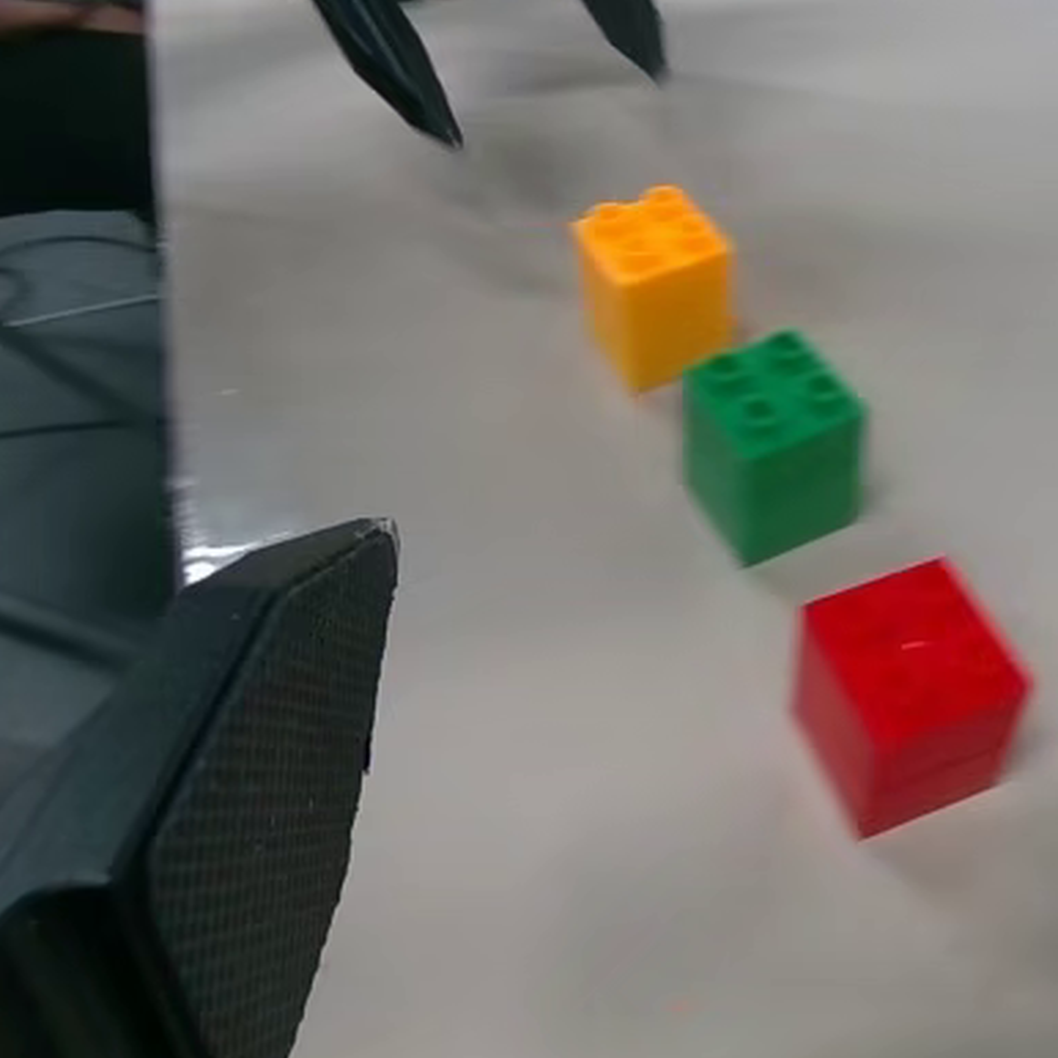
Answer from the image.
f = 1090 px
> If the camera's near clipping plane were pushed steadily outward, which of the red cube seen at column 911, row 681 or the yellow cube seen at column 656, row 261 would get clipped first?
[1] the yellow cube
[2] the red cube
2
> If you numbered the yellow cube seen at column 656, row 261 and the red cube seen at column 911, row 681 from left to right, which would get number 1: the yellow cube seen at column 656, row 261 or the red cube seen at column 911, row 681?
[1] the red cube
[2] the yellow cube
2
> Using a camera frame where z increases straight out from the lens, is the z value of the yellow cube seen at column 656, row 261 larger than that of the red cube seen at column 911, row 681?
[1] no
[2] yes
2
